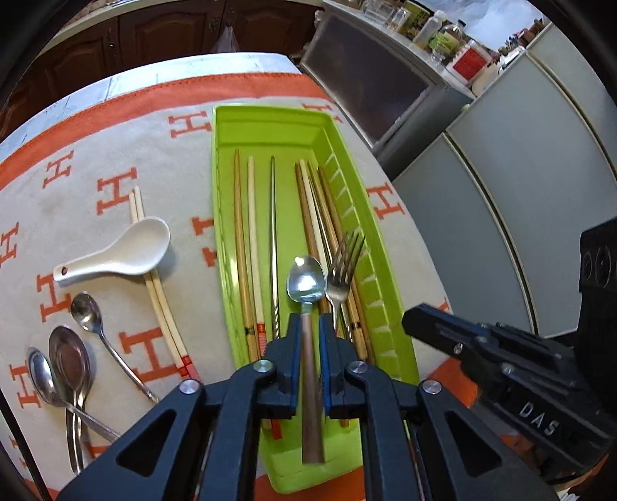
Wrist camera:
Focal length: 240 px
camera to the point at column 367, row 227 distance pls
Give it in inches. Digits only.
7.2
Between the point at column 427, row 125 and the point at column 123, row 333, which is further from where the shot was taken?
point at column 427, row 125
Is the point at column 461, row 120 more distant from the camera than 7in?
Yes
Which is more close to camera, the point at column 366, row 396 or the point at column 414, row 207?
point at column 366, row 396
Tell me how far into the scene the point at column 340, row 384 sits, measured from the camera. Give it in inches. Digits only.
2.9
